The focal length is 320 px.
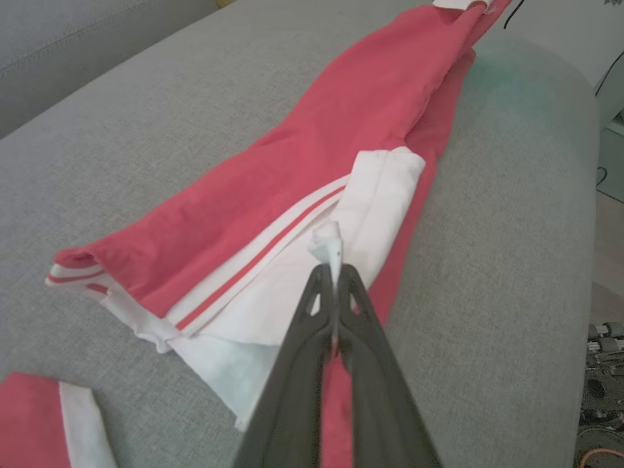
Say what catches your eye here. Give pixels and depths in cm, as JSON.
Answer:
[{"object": "grey sofa", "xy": [46, 163], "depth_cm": 24.8}, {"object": "red jersey", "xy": [320, 143], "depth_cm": 22.6}]

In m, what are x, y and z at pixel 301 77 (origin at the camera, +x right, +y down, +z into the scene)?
(-0.010, -0.148, 0.307)

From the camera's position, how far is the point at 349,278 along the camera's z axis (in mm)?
94

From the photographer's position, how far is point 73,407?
0.469ft

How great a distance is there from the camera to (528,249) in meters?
0.232

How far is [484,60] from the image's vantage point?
0.361 m

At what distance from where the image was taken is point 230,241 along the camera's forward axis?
0.607 ft

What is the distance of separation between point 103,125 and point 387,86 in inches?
9.27

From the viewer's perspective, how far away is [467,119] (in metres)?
0.296

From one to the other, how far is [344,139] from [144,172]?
146 millimetres

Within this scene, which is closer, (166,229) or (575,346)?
(166,229)

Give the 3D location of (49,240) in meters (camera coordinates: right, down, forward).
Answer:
(-0.167, 0.004, 0.208)

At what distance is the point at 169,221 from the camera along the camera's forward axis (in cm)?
17.4

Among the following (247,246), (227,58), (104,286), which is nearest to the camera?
(104,286)

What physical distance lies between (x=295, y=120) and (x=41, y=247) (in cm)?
18.7

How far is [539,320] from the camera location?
0.670 feet

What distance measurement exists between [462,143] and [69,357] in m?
0.317

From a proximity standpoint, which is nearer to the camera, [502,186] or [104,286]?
[104,286]
